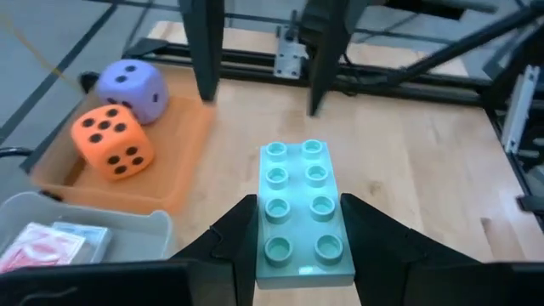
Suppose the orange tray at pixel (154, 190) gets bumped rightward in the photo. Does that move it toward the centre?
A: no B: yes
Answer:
B
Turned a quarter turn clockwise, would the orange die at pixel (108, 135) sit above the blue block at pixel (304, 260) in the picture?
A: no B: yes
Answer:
B
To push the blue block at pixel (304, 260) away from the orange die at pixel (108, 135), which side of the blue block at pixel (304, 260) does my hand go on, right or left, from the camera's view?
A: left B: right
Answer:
A
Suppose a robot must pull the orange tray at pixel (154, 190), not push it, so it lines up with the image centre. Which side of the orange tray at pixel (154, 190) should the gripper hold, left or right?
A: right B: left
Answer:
A
